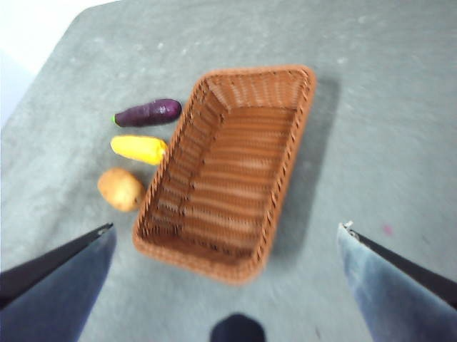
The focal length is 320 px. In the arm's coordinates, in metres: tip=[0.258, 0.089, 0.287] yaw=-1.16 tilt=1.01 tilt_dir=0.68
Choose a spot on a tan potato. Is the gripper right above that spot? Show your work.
Tan potato: at (120, 188)
Spot straight below the gripper: (335, 333)
Error right in the picture ≈ -0.277 m
Error up in the picture ≈ 0.201 m
Picture right, in the arm's axes = (cos(yaw), sin(yaw)) = (cos(-1.16), sin(-1.16)) = (0.399, -0.917)
Picture up, in the arm's axes = (-sin(yaw), cos(yaw)) = (0.917, 0.399)
Move = error right × picture right + error up × picture up = -0.277 × (0.399, -0.917) + 0.201 × (0.917, 0.399) = (0.074, 0.334) m
Target = tip + move = (0.258, 0.089) + (0.074, 0.334) = (0.332, 0.423) m
Length of the move = √(0.074² + 0.334²) = 0.342 m
Lined up (within 0.02 m)? 0.342 ≥ 0.02, so no
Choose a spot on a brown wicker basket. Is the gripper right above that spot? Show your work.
Brown wicker basket: at (227, 170)
Spot straight below the gripper: (335, 333)
Error right in the picture ≈ -0.117 m
Error up in the picture ≈ 0.218 m
Picture right, in the arm's axes = (cos(yaw), sin(yaw)) = (cos(-1.16), sin(-1.16)) = (0.399, -0.917)
Picture up, in the arm's axes = (-sin(yaw), cos(yaw)) = (0.917, 0.399)
Move = error right × picture right + error up × picture up = -0.117 × (0.399, -0.917) + 0.218 × (0.917, 0.399) = (0.153, 0.194) m
Target = tip + move = (0.258, 0.089) + (0.153, 0.194) = (0.411, 0.283) m
Length of the move = √(0.153² + 0.194²) = 0.247 m
Lined up (within 0.02 m)? 0.247 ≥ 0.02, so no
